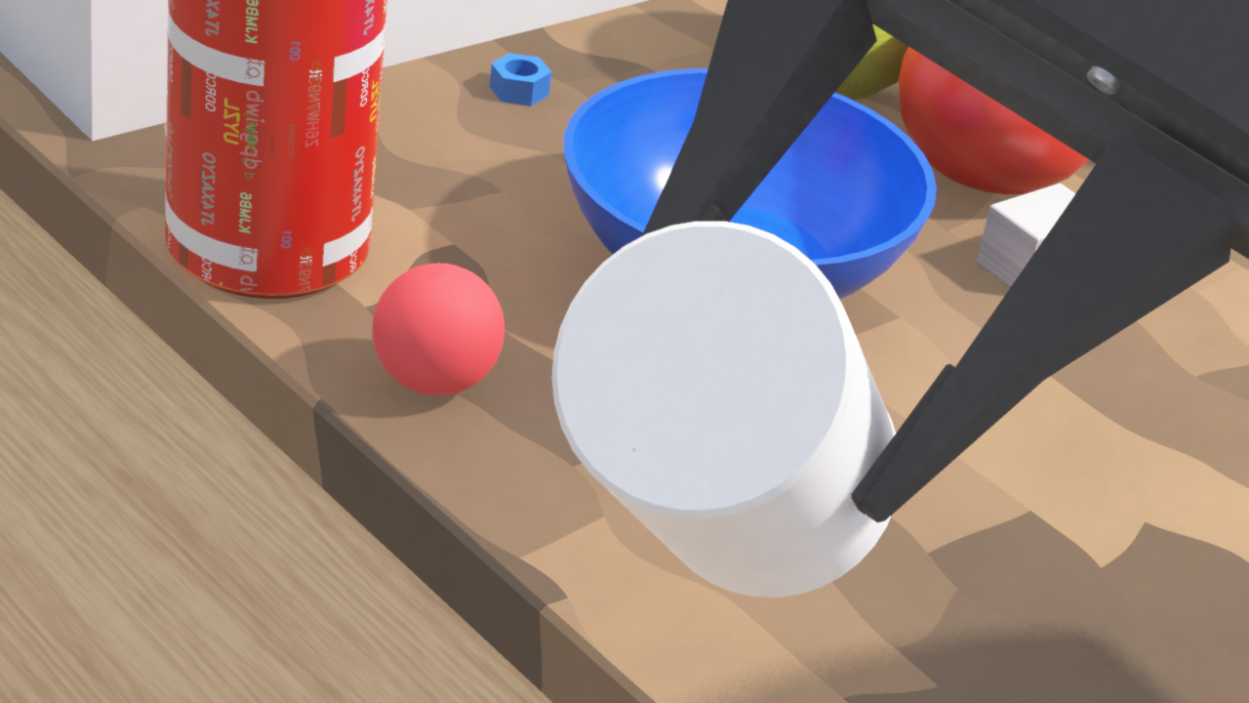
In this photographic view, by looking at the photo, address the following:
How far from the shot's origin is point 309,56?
71.5cm

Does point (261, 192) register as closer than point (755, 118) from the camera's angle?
No

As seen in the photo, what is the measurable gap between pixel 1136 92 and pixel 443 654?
1.451 metres

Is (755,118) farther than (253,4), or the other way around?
(253,4)

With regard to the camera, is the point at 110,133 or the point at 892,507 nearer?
the point at 892,507

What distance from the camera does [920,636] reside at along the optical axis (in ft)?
2.204

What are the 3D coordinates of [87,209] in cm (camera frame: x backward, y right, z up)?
(-80.3, -17.8, 4.7)

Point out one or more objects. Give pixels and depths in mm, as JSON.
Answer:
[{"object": "nut", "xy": [520, 79], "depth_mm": 881}, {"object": "ball", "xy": [438, 329], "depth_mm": 709}]

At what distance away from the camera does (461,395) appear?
2.418 ft

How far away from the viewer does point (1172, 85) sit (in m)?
0.342

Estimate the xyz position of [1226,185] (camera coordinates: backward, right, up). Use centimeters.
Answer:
(-35.0, 8.7, 2.4)

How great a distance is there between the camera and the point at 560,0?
936 millimetres

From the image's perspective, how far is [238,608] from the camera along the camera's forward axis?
1.773m

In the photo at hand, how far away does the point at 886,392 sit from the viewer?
76.5 cm

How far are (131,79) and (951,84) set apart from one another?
28.2cm

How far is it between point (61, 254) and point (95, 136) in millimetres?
1324

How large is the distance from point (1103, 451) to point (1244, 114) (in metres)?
0.423

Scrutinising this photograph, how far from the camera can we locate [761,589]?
381 millimetres
